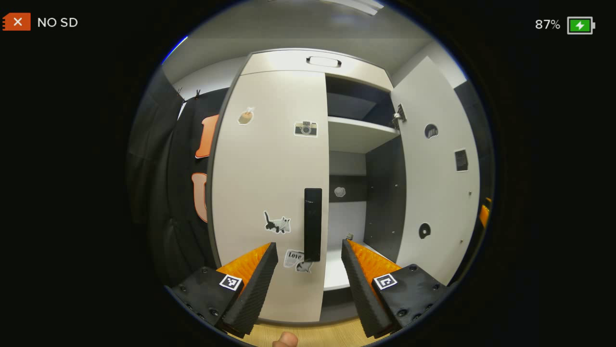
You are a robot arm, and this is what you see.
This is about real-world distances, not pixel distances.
Work out how far point (185,142) is from point (306,246).
approximately 1061 mm

Where in the image can you see a handle?
(323,61)

